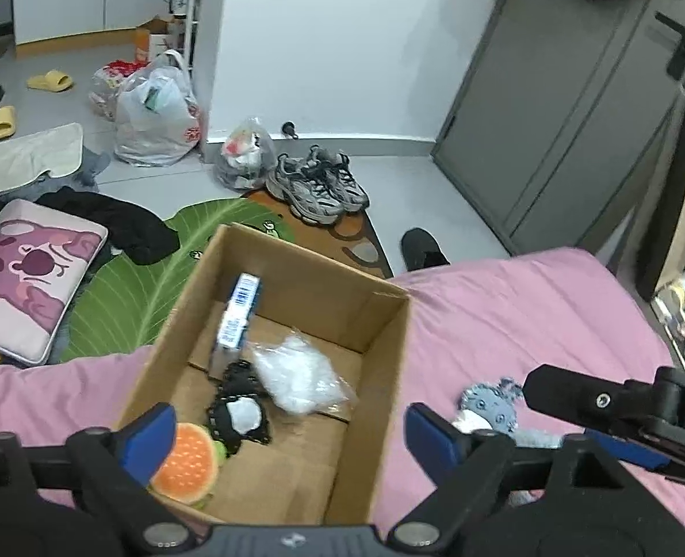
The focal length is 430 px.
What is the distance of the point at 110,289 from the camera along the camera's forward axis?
841 millimetres

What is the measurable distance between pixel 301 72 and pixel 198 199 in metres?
0.49

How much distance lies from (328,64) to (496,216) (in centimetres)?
76.7

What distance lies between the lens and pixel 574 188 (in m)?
1.15

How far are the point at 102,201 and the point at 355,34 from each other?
85.6 cm

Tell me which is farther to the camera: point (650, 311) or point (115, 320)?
point (115, 320)

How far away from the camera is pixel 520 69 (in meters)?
1.22

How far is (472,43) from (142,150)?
116.1 centimetres

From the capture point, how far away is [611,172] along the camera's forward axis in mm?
1025

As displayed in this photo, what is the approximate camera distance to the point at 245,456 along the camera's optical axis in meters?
0.29

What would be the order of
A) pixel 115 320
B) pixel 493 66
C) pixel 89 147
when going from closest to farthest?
pixel 115 320 < pixel 89 147 < pixel 493 66

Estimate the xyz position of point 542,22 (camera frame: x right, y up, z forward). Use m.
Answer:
(0.659, 0.815, 1.080)

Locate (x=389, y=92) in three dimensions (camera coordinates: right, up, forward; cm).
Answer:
(17.0, 63.3, 136.3)

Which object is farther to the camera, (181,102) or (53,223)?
(181,102)

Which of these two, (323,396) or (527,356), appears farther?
(527,356)

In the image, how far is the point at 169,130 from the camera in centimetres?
109.1

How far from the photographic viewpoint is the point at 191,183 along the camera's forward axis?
116.8 centimetres

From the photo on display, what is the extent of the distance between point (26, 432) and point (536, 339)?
1.677ft

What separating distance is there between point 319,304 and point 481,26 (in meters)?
1.39

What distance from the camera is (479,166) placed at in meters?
1.48

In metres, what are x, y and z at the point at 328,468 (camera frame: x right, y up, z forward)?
(-0.009, -0.145, 0.306)

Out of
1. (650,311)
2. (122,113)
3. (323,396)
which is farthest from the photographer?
(122,113)

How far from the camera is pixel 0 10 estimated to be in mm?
1492
